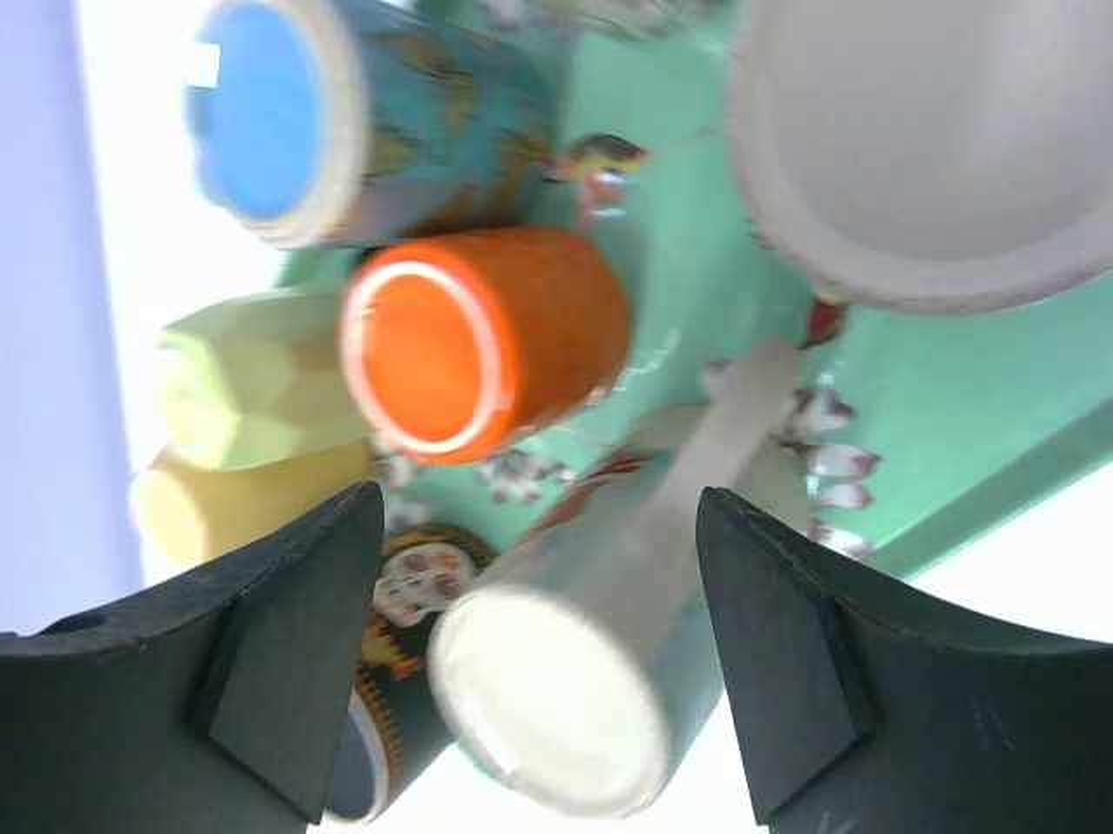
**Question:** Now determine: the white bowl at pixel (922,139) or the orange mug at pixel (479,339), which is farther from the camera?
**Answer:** Between the white bowl at pixel (922,139) and the orange mug at pixel (479,339), the one lying at greater depth is the orange mug.

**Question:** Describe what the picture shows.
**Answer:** A dark two-fingered gripper reaches around a mug lying on its side, among other colourful cups and mugs on a green flowered surface.

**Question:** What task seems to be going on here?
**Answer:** Picking up a mug

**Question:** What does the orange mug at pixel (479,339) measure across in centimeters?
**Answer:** A gripper closing on the orange mug at pixel (479,339) needs an opening of about 7.6 centimeters.

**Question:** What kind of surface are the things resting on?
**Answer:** They are on a green surface with a floral pattern.

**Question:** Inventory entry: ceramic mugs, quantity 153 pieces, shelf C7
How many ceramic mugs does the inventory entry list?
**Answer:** 153 pieces

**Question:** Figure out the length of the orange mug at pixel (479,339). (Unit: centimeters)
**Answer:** Judging from the image, the orange mug at pixel (479,339) is about 11.5 centimeters long.

